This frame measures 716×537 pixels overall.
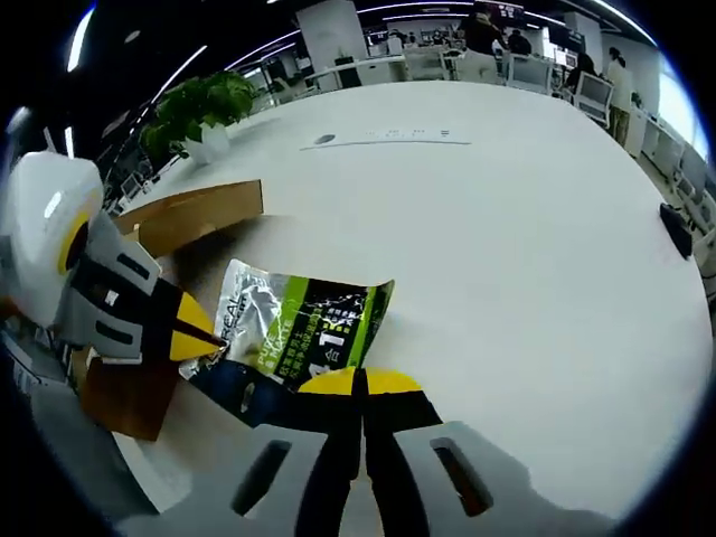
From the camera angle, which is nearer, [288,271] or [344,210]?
[288,271]

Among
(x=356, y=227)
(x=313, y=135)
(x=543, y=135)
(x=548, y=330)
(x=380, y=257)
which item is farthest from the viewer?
(x=313, y=135)

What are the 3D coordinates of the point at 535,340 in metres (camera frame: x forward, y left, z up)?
(0.117, -0.115, -0.050)

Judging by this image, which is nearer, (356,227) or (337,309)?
(337,309)

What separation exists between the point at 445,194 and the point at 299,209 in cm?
16.1

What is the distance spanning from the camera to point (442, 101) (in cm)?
43.4

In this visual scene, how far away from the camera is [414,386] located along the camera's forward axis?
0.084 m

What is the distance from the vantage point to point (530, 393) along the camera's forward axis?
99mm

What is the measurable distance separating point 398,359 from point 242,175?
427 millimetres

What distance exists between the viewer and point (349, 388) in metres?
0.084

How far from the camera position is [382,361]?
0.457 ft

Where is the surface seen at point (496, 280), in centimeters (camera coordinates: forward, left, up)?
(15.2, -10.0, -1.2)

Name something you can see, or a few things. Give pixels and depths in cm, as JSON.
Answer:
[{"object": "plant", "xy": [201, 106], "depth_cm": 41.8}, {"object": "table", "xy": [537, 225], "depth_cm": 17.0}]

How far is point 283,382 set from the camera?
0.142 metres

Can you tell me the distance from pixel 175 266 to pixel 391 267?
0.306 meters

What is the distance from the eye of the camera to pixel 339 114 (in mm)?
488

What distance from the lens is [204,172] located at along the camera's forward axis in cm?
52.1

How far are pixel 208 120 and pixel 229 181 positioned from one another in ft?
0.873
